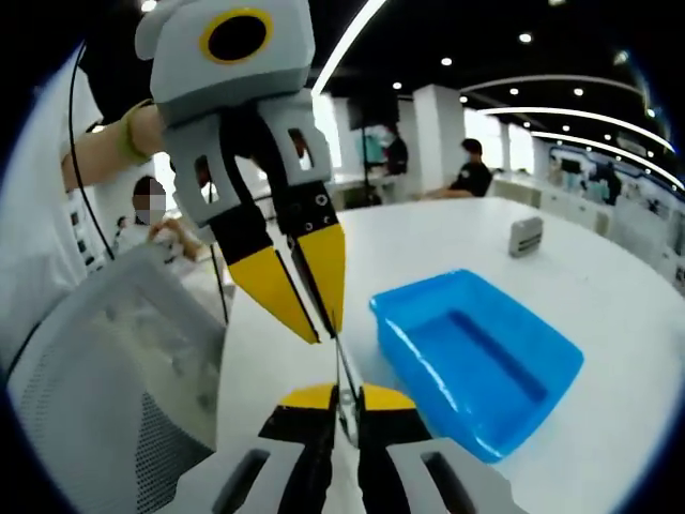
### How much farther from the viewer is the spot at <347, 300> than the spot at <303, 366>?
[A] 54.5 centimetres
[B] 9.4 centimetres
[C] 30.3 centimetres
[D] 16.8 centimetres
B

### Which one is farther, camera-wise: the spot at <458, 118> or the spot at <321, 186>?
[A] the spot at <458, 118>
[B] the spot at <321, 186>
A

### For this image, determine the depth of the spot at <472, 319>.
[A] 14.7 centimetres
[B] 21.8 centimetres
B

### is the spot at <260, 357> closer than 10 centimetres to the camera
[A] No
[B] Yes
A

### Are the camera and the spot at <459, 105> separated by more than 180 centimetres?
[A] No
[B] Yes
B

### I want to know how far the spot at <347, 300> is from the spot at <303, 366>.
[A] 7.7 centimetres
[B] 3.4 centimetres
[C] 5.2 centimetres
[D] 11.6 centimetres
D

